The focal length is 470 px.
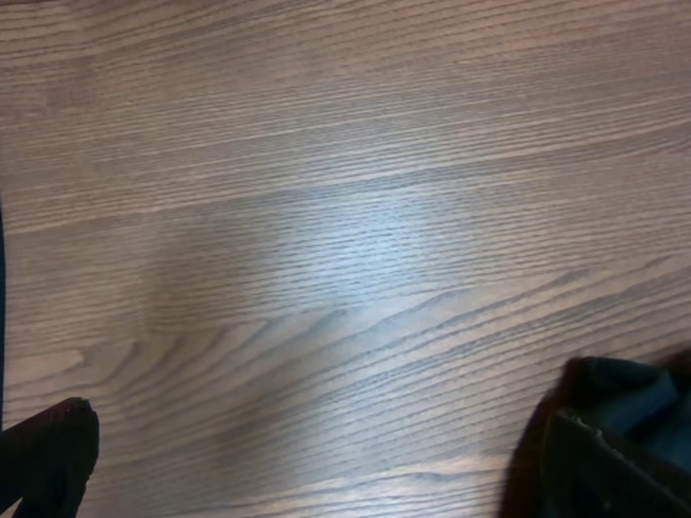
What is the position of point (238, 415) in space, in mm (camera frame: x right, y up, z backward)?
(-76, -110, -326)

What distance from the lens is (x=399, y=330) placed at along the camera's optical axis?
0.344 metres

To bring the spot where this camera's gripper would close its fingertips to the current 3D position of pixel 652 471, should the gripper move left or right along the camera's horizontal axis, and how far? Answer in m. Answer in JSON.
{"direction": "right", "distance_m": 0.050}

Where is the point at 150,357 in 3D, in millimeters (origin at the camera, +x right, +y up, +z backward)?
(-137, -69, -322)

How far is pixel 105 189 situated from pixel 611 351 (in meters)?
0.394

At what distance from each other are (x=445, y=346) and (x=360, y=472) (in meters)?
0.110

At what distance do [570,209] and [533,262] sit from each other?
0.052 m

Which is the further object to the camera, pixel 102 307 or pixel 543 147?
pixel 543 147

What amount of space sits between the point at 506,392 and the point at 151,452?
0.258 meters

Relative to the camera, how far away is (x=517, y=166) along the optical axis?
0.363 meters

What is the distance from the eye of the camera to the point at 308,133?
34.6 centimetres

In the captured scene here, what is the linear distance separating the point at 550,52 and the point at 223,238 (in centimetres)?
29.2

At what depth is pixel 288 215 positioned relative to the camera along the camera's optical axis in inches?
13.38

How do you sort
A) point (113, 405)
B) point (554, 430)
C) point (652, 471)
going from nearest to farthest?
point (652, 471) → point (554, 430) → point (113, 405)

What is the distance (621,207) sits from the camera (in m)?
0.371

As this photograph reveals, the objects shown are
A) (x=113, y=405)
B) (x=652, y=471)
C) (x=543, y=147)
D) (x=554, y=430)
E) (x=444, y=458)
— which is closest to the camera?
(x=652, y=471)

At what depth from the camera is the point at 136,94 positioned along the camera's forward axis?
0.333 metres

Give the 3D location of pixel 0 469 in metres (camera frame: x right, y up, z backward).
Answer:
(-0.051, -0.031, -0.066)

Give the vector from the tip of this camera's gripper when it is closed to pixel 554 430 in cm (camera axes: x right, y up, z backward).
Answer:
(4.7, 0.0, 0.1)

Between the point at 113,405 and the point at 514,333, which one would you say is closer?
the point at 113,405

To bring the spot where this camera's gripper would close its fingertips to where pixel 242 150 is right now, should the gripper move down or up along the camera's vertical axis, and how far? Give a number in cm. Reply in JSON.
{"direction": "up", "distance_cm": 11.3}

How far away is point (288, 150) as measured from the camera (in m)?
0.343

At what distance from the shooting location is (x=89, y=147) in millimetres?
326

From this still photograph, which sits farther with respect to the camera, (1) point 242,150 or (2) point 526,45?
(2) point 526,45

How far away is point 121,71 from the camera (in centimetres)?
33.3

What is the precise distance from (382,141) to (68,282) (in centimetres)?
24.8

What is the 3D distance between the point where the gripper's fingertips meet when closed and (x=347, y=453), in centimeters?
26.1
